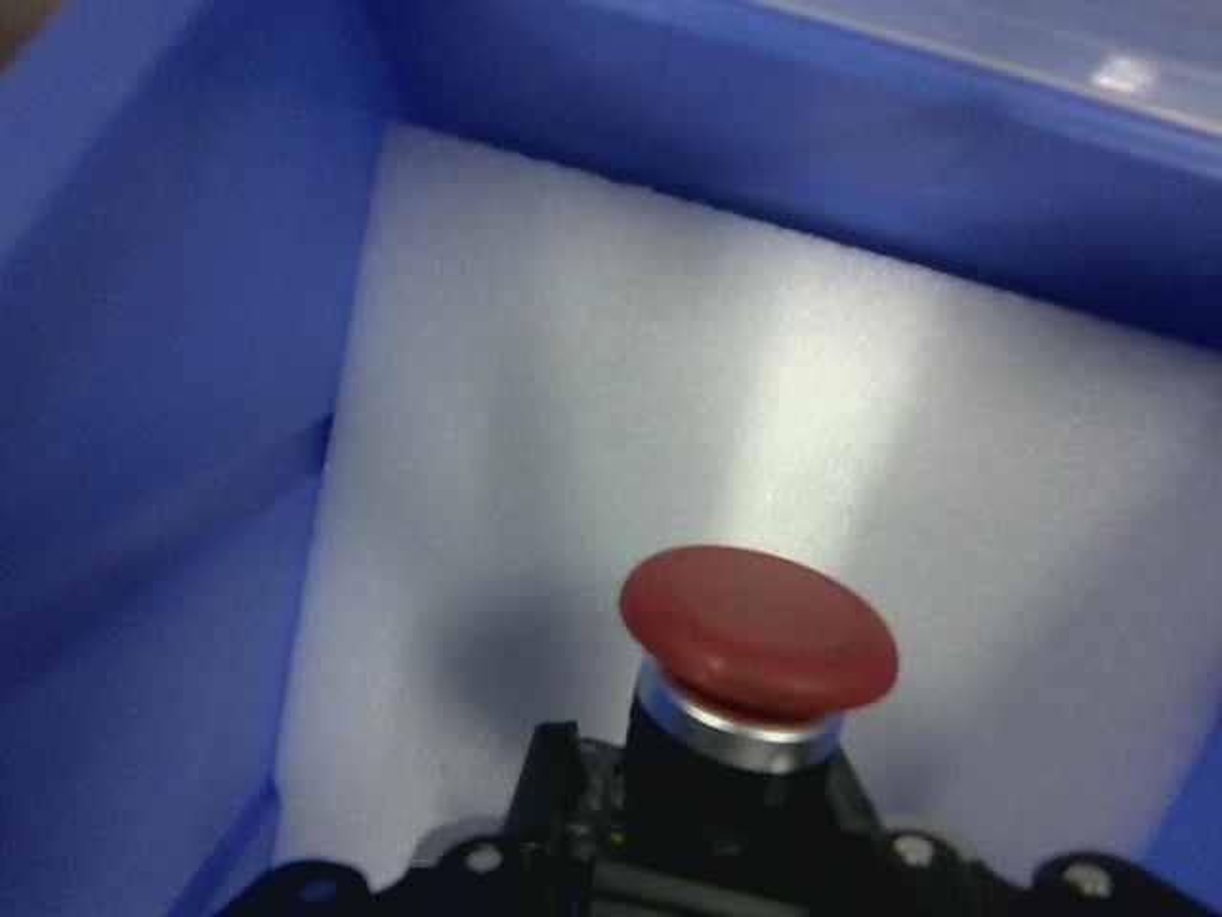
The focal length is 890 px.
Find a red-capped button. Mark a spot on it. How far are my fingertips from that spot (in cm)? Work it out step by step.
Where the fingertips would meet: pixel (680, 778), depth: about 16.0 cm
Red-capped button: pixel (753, 631), depth: about 12.7 cm
Ahead = object depth - fingertip depth = 12.7 - 16.0 = -3.3 cm
Right of the fingertips: about 0.8 cm
Down from the fingertips: about -3.3 cm
Total distance = sqrt(ahead^2 + right^2 + down^2) = sqrt((-3.3)^2 + 0.8^2 + (-3.3)^2) = 4.7 cm
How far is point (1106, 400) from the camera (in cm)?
15.6
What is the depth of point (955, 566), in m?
0.165
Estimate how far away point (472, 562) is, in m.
0.171
